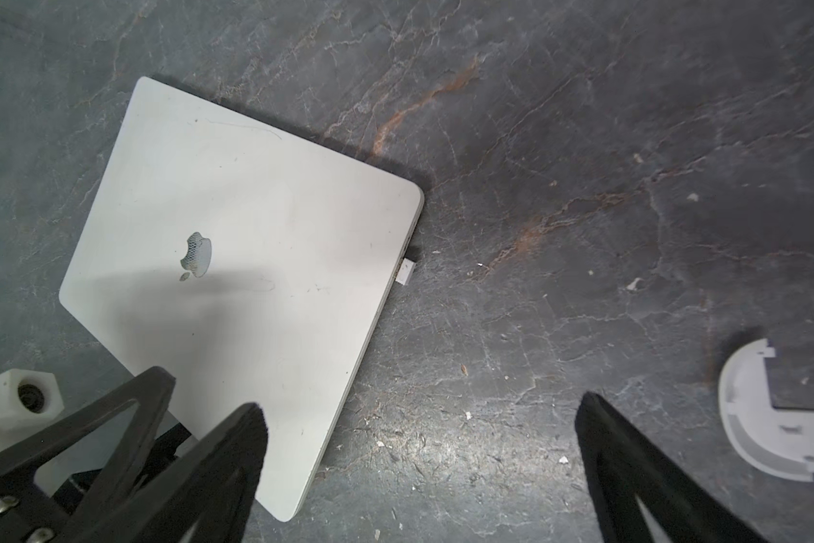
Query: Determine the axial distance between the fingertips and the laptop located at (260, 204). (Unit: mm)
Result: ~173 millimetres
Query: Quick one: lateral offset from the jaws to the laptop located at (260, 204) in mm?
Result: 122 millimetres to the left
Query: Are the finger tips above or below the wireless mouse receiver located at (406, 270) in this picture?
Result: below
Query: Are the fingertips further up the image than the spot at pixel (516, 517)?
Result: yes
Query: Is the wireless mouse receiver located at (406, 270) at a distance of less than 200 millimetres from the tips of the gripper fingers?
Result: yes
